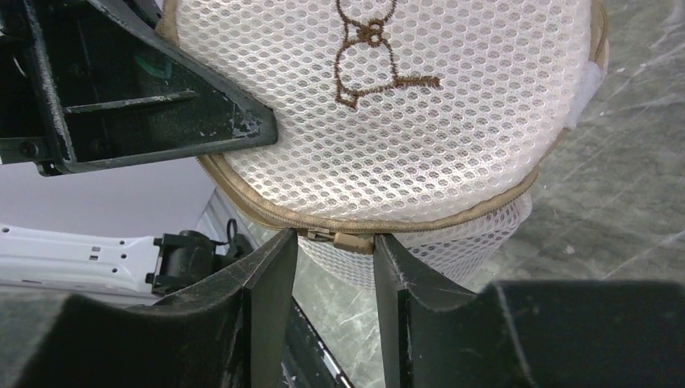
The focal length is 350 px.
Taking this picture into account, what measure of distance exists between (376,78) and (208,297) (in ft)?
0.306

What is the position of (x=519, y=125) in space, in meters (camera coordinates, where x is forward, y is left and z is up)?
(0.121, -0.059, 0.023)

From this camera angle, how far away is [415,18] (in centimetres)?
12.4

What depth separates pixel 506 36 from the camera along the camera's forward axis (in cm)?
12.1

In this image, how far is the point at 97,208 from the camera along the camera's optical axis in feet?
2.155

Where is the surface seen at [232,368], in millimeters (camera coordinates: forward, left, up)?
(66, 22, -34)

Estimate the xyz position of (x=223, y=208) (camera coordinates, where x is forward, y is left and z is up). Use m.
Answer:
(0.712, 0.255, -0.032)

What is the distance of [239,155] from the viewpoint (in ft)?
0.476

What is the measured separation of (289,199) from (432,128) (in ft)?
0.200

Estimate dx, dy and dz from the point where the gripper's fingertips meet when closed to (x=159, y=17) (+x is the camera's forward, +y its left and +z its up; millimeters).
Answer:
(8, 80, 98)

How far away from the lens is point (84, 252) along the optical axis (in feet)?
1.340

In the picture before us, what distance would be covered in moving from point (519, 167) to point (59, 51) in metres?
0.176

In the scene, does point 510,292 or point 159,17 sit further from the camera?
point 159,17

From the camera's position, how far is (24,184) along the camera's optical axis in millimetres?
579

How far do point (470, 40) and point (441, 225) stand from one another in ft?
0.218

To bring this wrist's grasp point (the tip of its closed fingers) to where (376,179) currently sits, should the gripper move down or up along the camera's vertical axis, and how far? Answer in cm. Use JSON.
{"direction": "up", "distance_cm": 2.3}

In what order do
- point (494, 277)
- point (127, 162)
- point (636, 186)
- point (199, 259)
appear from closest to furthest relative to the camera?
point (127, 162) → point (636, 186) → point (494, 277) → point (199, 259)

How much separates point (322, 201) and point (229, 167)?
1.72 inches

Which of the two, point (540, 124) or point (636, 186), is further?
point (636, 186)

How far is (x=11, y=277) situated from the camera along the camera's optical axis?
1.209 feet

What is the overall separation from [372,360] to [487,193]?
282 mm

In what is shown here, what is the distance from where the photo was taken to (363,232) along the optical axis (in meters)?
0.132

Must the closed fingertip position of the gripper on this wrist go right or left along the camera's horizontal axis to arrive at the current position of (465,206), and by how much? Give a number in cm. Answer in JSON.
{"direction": "right", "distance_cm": 4.8}

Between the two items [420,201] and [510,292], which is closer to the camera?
[510,292]

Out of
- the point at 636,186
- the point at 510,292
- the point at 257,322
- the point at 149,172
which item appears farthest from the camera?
the point at 149,172

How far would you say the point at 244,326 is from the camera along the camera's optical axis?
7.4cm

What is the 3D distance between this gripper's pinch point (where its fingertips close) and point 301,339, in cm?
32.7
